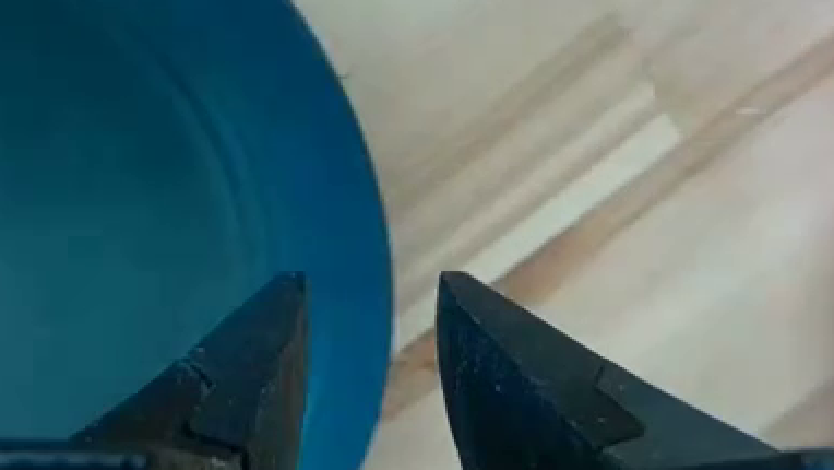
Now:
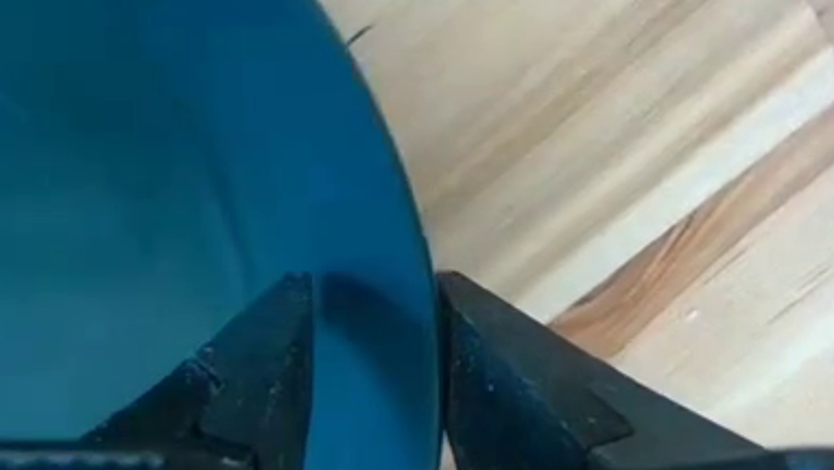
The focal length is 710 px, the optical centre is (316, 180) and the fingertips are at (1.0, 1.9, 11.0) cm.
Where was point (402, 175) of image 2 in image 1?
[371, 181]
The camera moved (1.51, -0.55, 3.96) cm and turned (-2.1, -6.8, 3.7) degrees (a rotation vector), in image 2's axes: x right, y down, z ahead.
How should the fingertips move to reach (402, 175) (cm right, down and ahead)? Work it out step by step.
In image 1: (371, 181)
Lens distortion: small
With the camera's turn undone = (371, 181) rotated by (2.1, 6.8, -3.7) degrees = (456, 148)
Disparity in x = 456 - 402 = 54 px
Pixels from centre = 456 - 316 = 140 px
Depth = (focal length · move right - pixels from centre · move ahead) / disparity = (710 · 1.51 - 140 · 3.96) / 54 = (1072.1 - 554.4) / 54 = 517.7 / 54 = 9.6 cm
Right of the camera = (x - centre x) · depth / focal length = (402 - 316) · 9.6 / 710 = 1.2 cm
Down from the camera = (y - centre y) · depth / focal length = (175 - 180) · 9.6 / 710 = -0.1 cm
From the fingertips = (right, down, depth) - fingertips = (1.2, -0.1, 9.6) - (1.0, 1.9, 11.0) = (0.2, -2.0, -1.4) cm
Between the fingers? no
